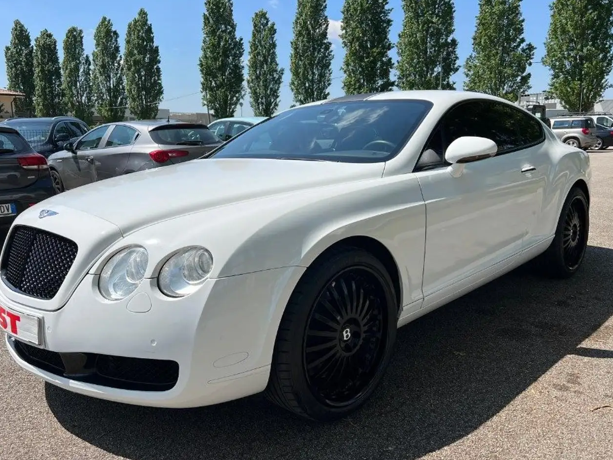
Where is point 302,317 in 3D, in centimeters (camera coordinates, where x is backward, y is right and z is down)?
(-219, -2, 34)

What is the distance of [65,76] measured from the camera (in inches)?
1979

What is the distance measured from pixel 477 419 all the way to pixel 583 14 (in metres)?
38.1

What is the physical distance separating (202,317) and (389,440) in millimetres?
955

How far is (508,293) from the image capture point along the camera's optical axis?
4.28 metres

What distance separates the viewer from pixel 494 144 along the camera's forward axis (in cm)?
306

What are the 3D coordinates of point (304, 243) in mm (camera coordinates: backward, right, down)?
(-2225, -10, 55)

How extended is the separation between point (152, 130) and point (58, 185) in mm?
3031

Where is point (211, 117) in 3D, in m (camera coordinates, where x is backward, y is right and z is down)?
(-42.94, -7.17, -8.52)

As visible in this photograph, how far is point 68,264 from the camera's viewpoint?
7.24 feet

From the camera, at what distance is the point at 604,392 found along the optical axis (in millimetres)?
2729

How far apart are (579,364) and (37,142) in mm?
11683

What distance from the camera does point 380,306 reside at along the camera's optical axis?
261 cm

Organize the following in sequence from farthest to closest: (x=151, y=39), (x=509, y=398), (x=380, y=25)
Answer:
(x=151, y=39) → (x=380, y=25) → (x=509, y=398)

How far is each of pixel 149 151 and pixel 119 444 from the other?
5.92m

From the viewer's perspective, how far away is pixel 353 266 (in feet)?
7.88

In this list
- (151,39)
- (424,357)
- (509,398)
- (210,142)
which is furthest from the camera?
(151,39)

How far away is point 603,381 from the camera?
285 centimetres

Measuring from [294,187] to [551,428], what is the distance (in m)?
1.49

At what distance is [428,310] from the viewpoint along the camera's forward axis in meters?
2.98

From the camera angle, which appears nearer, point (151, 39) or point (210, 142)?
point (210, 142)

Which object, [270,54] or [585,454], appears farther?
[270,54]
